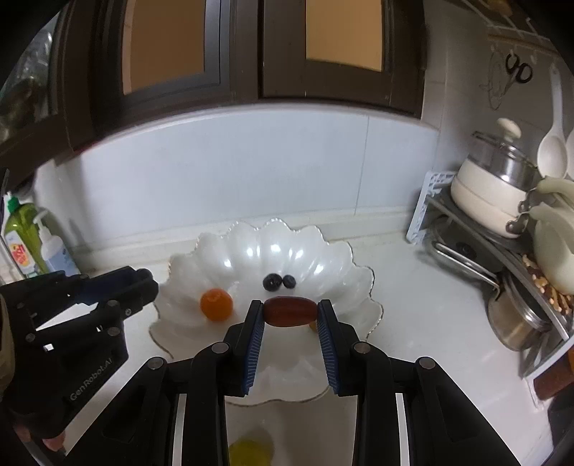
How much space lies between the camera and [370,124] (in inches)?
12.31

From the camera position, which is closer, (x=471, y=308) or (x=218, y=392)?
(x=218, y=392)

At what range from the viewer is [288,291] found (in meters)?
0.321

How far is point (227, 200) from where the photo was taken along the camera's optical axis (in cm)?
35.2

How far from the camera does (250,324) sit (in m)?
0.095

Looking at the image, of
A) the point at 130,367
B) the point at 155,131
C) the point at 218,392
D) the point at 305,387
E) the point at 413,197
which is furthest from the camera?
the point at 413,197

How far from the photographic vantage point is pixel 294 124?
0.295 metres

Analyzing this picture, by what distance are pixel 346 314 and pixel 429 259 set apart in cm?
25.7

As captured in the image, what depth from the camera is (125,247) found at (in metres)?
0.345

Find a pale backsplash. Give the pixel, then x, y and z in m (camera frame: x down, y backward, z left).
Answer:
(250, 168), at (-0.122, -0.327, 0.062)

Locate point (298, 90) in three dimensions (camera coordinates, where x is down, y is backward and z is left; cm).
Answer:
(-26.7, -31.2, -1.3)

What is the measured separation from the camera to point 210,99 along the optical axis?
337 millimetres

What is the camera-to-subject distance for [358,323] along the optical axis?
0.773 feet

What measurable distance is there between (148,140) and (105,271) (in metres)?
0.292

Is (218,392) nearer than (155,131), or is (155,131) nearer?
(218,392)

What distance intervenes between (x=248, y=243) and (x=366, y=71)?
1.280 feet

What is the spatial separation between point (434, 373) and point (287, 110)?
336 mm

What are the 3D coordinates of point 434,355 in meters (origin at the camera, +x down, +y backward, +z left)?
(0.152, -0.232, -0.200)
